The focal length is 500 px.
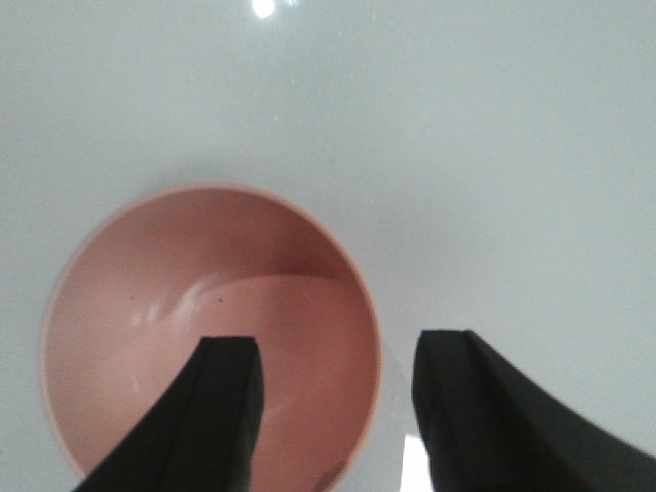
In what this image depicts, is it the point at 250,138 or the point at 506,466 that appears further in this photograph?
the point at 250,138

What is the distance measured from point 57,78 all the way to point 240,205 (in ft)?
0.485

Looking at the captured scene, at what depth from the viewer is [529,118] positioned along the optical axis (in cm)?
25.7

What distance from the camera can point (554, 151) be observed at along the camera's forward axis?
0.255 meters

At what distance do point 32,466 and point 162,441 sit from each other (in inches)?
9.13

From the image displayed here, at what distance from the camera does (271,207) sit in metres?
0.209

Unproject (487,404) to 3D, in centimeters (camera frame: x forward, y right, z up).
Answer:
(8.8, 2.8, -3.0)

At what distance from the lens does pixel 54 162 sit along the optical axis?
27.3 centimetres

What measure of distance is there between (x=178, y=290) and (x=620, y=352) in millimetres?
214

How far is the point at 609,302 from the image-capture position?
24.5 cm

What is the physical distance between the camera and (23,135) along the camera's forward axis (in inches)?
10.87

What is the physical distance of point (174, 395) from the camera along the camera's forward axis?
3.49 inches

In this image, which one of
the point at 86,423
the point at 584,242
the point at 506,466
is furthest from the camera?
the point at 584,242

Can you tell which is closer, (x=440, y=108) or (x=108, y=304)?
(x=108, y=304)

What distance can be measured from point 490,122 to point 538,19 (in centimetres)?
5.9

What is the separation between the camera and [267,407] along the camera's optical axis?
234 millimetres

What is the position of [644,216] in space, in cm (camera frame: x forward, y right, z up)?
(24.8, 15.6, 0.9)

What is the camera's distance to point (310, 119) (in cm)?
26.5

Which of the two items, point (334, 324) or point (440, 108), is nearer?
point (334, 324)

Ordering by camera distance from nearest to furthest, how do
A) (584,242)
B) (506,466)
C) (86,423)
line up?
(506,466) < (86,423) < (584,242)

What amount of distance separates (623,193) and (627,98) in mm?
48

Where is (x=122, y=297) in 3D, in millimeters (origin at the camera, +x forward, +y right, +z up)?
(243, -97, -30)

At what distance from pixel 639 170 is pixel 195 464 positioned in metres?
0.257
